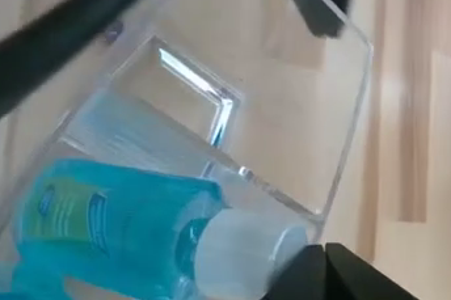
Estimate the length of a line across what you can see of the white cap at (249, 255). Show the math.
Real size ~ 2.0 cm
Edges: (237, 299), (260, 216)
Size in pixels = sqrt((260 - 237)**2 + (299 - 216)**2) = 86 px
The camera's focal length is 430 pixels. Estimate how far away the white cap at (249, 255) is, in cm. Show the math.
Distance = focal length * real size / size in pixels = 430 * 2.0 / 86 = 10.0 cm
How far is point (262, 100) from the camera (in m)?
0.20
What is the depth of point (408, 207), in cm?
25.5
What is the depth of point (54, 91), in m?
0.15
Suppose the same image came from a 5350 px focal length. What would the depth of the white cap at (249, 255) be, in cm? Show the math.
Distance = focal length * real size / size in pixels = 5350 * 2.0 / 86 = 124.4 cm
